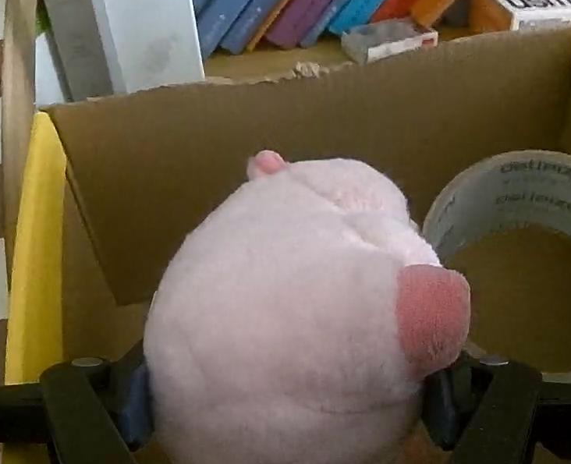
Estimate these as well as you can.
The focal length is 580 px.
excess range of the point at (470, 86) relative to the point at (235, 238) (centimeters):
11.3
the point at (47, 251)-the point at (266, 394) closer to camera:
point at (266, 394)
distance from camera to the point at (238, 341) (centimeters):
10.5
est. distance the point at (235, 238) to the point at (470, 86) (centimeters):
15.7
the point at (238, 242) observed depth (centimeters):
11.8
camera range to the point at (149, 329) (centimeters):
11.6
